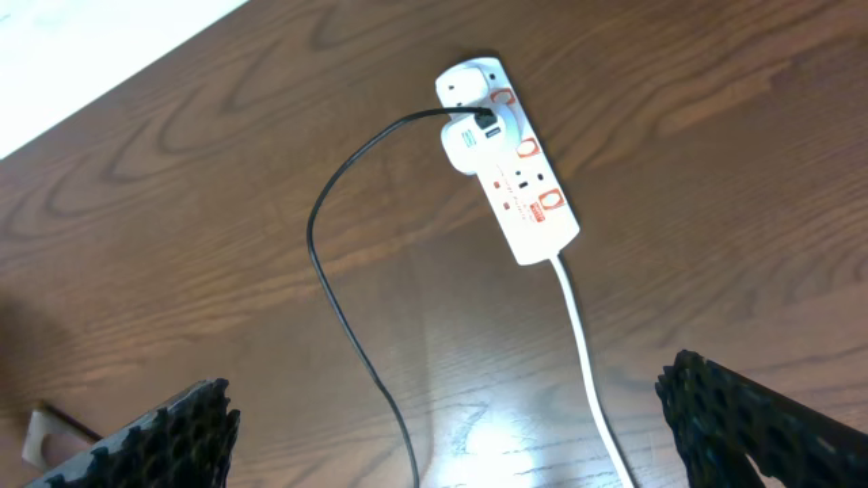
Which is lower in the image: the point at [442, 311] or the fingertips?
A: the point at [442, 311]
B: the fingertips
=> B: the fingertips
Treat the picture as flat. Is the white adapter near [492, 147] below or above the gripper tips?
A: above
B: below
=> A: above
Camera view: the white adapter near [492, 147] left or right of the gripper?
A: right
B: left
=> A: right
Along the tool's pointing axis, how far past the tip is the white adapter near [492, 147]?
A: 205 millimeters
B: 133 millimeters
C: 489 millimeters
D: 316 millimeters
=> D: 316 millimeters
